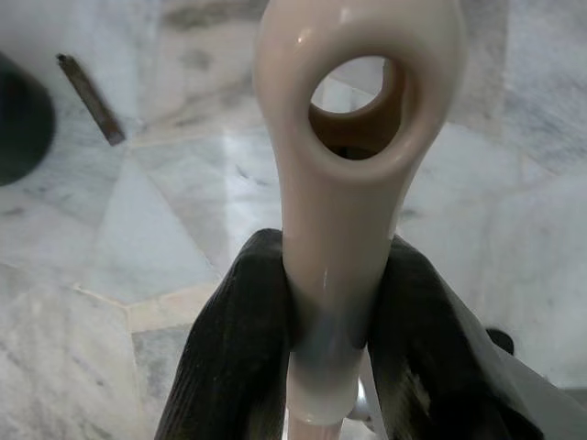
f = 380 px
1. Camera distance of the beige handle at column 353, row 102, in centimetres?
68.4 centimetres.
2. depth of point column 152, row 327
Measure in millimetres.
710 millimetres.
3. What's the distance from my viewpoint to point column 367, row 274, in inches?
2.8 inches.
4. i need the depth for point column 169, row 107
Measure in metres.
0.717 metres.
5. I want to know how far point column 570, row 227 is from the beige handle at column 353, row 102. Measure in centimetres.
45.1 centimetres.
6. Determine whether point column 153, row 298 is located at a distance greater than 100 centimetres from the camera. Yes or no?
No.
